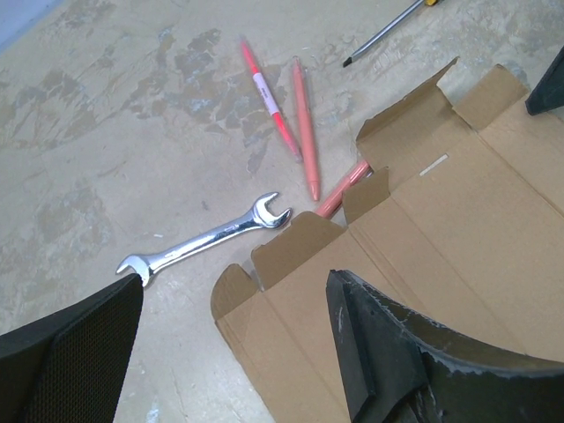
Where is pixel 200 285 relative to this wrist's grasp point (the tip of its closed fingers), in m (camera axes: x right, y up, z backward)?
(-0.058, -0.041, -0.191)

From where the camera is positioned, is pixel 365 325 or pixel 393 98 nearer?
pixel 365 325

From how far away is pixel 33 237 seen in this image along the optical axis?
0.374 m

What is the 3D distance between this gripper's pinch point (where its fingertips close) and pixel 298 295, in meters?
0.185

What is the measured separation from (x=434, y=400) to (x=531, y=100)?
0.302 meters

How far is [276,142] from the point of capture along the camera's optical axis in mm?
360

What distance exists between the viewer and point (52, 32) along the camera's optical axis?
0.437m

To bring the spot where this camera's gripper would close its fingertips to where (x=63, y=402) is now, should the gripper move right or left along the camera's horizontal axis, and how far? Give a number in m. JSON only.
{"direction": "left", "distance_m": 0.036}

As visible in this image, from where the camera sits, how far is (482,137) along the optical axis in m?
0.335

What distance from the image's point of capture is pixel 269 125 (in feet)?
1.200

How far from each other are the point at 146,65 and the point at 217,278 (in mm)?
246

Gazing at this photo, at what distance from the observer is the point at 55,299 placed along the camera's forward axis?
0.355 metres

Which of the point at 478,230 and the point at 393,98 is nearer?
the point at 478,230

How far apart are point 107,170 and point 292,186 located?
193 millimetres

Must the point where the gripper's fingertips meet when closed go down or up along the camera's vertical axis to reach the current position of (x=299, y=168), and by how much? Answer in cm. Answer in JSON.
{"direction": "up", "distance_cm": 6.5}

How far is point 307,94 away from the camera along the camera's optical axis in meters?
0.365

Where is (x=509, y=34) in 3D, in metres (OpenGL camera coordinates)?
(0.206, 0.160, -0.353)

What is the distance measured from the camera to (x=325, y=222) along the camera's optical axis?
0.316 metres

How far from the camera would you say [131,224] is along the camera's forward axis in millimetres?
362

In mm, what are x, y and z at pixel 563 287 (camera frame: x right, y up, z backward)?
(214, -58, -298)

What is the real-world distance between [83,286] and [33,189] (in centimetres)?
12.6

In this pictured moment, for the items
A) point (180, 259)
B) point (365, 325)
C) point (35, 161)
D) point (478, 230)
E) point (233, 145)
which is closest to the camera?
point (365, 325)

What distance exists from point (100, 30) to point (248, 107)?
21.5cm

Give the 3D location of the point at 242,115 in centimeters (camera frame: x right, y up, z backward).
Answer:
(-3.9, 9.4, -37.2)

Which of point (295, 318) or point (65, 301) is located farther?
point (65, 301)

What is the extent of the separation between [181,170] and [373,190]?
18.2 cm

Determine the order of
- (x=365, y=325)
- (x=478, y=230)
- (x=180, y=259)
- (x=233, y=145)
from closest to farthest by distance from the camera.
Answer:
1. (x=365, y=325)
2. (x=478, y=230)
3. (x=180, y=259)
4. (x=233, y=145)
